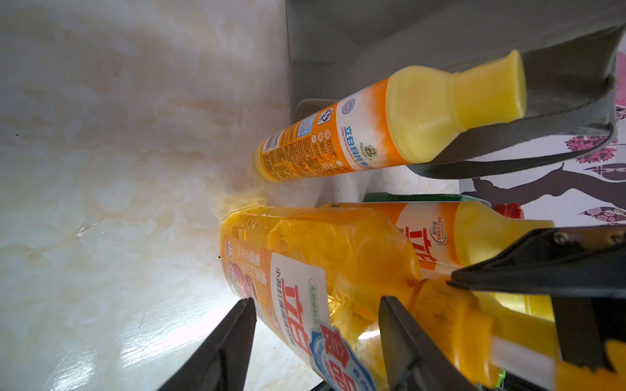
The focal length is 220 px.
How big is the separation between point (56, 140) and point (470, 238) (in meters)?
0.324

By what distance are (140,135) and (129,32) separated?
88mm

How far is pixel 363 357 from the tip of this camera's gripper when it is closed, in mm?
29

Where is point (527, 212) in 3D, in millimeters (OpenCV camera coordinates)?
(630, 69, 648)

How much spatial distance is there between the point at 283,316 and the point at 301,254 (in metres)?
0.041

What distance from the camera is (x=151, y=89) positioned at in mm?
203

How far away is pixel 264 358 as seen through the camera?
261mm

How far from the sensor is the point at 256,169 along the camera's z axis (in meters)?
0.265

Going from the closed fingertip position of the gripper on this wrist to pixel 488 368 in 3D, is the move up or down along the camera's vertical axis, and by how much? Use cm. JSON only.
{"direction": "down", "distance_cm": 2.0}

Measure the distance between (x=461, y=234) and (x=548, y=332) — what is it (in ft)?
0.266

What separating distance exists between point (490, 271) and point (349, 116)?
0.358 ft

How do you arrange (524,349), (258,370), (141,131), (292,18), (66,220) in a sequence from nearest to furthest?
(524,349) < (66,220) < (141,131) < (258,370) < (292,18)

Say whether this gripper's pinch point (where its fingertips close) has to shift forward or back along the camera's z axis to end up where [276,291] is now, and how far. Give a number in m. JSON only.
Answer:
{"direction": "forward", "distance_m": 0.039}

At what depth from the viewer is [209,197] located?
0.230 meters

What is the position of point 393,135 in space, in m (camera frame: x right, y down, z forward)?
(0.044, -0.028, 0.123)

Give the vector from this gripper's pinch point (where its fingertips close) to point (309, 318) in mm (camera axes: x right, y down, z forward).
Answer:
(-3, 13, 18)

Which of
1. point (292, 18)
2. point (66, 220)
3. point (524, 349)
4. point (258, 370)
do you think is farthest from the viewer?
point (292, 18)

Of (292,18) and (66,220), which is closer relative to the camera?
(66,220)

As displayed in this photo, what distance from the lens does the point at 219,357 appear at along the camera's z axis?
2.51 inches

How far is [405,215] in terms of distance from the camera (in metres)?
0.209

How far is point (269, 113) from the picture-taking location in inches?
11.05

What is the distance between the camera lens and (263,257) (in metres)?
0.146

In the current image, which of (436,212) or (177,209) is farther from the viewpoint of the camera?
(177,209)

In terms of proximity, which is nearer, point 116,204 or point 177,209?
point 116,204

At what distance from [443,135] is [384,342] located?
0.099 m

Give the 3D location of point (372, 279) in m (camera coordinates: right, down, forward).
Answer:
(0.028, 0.042, 0.107)

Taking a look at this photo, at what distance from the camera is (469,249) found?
16.7cm
